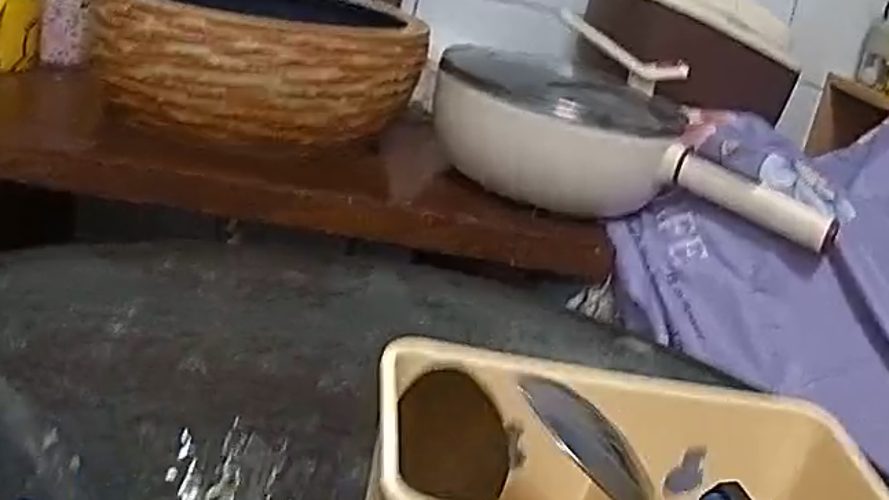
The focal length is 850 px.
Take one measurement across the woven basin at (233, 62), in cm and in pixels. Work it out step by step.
Real size ≈ 34.5 cm
Opposite edges: (92, 44), (415, 84)
Size in pixels = √((415 − 92)² + (84 − 44)²) = 325 px
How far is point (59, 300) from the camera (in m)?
0.52
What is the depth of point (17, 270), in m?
0.54
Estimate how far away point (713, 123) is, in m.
0.94
